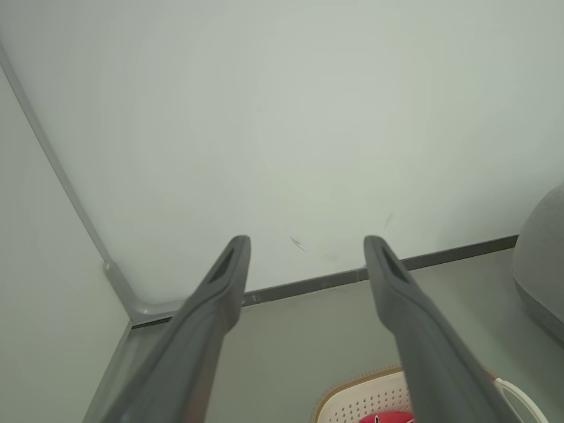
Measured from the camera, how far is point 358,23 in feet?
2.014

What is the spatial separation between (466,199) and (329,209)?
410 millimetres

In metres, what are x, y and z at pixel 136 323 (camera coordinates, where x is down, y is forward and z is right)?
(0.313, 0.819, -0.406)

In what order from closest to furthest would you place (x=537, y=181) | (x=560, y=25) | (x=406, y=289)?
(x=406, y=289), (x=560, y=25), (x=537, y=181)

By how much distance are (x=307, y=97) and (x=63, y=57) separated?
1.730 ft

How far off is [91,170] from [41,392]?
47.5cm

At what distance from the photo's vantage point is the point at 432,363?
0.055m

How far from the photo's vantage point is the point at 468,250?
860 mm

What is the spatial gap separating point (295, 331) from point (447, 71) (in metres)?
0.762

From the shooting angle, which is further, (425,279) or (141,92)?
(425,279)

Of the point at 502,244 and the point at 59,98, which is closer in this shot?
the point at 59,98

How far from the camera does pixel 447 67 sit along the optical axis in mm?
645

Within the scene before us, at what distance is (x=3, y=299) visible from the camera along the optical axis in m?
0.502

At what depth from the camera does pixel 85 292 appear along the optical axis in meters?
0.696

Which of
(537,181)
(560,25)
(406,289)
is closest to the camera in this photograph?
(406,289)

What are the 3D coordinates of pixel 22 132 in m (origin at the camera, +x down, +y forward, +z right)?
(-0.168, 0.646, -0.551)

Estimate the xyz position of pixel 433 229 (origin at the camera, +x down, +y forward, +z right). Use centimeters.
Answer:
(5.4, 82.2, 46.1)

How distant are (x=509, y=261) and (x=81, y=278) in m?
1.193

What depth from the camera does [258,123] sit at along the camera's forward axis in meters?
0.695

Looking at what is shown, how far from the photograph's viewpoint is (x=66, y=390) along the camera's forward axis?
56.1 centimetres

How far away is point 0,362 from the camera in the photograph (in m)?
0.464

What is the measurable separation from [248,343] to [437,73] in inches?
32.81

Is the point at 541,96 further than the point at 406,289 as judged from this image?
Yes
